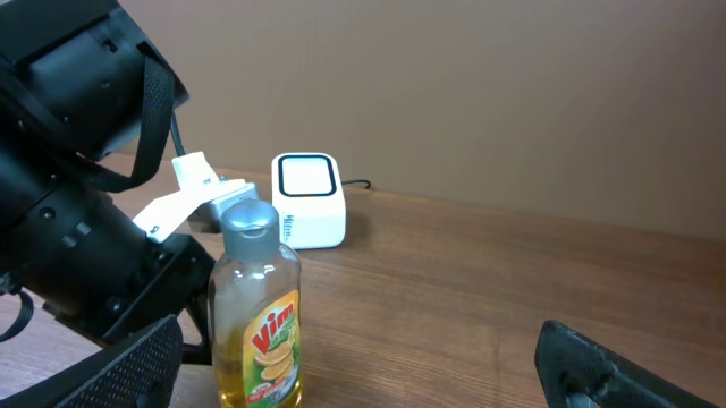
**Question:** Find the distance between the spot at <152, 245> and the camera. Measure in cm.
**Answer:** 21.1 cm

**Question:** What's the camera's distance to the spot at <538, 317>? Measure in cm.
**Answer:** 37.7 cm

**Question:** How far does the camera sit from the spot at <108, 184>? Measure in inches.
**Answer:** 7.4 in

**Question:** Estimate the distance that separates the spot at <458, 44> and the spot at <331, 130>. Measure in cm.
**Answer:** 23.7 cm

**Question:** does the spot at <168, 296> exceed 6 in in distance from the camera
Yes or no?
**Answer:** yes

